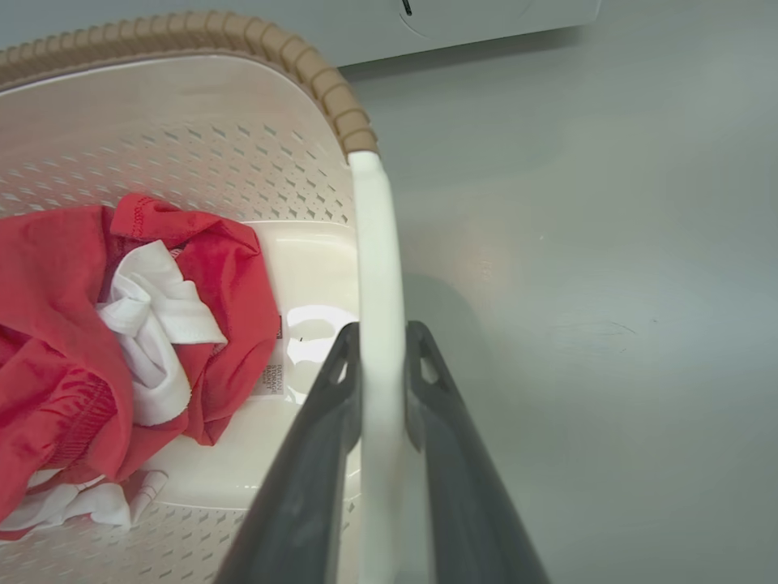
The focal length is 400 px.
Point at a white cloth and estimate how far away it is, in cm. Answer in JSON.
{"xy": [156, 315], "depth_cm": 19.8}
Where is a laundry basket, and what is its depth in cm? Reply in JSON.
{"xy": [189, 108], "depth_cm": 17.3}
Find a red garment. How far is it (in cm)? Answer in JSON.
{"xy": [8, 388], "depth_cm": 17.1}
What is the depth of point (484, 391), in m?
0.345
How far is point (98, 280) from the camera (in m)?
0.204
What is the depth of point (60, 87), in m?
0.163
